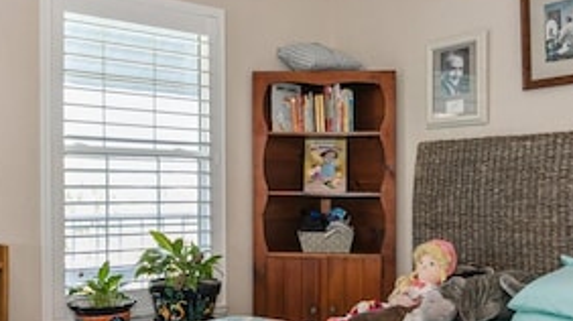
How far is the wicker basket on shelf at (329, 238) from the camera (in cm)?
369.9
